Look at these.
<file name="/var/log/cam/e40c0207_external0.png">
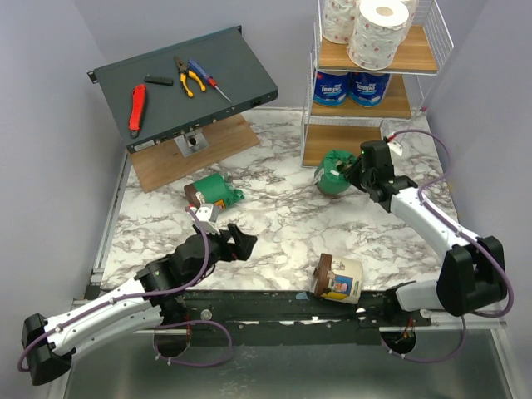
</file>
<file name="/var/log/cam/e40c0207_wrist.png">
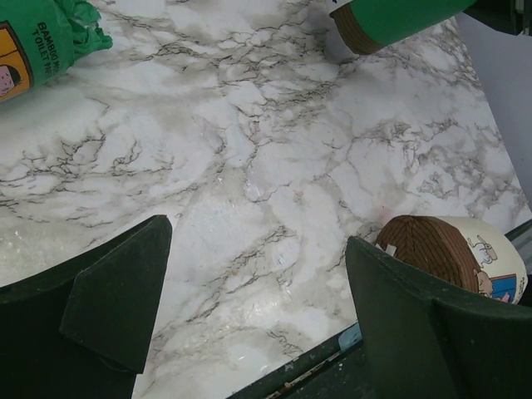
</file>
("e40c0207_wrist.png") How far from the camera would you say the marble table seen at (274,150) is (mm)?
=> 338 mm
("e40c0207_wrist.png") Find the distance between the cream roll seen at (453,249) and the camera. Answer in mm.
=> 289 mm
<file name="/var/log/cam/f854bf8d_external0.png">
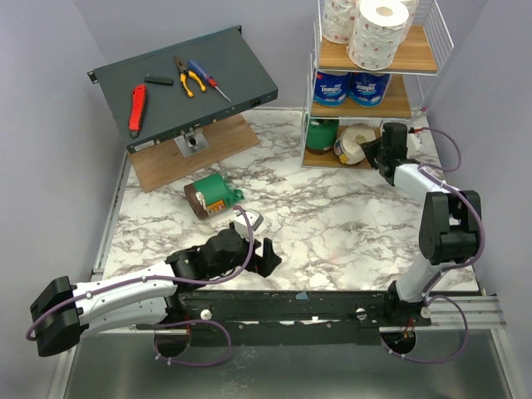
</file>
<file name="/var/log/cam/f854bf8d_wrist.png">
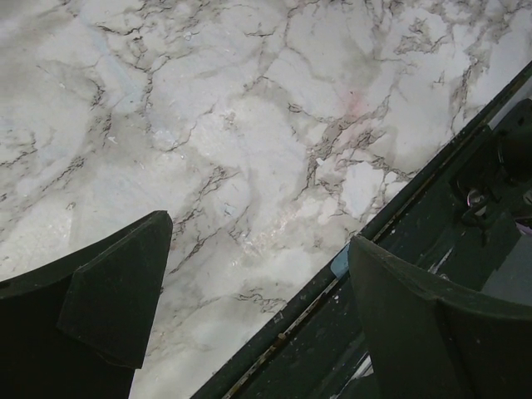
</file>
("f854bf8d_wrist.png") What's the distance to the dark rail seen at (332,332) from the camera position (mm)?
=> 270 mm
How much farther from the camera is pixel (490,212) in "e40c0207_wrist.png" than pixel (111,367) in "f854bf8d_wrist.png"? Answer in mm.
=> 450 mm
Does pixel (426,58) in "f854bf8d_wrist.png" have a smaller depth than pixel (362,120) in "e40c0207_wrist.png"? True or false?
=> true
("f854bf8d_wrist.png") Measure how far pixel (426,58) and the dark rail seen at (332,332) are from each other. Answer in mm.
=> 310 mm
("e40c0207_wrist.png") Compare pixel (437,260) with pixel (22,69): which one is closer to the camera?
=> pixel (22,69)
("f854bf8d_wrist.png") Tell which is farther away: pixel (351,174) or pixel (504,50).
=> pixel (504,50)
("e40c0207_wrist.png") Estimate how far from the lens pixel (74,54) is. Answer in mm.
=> 220 mm
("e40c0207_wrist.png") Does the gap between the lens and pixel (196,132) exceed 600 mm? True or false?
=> false
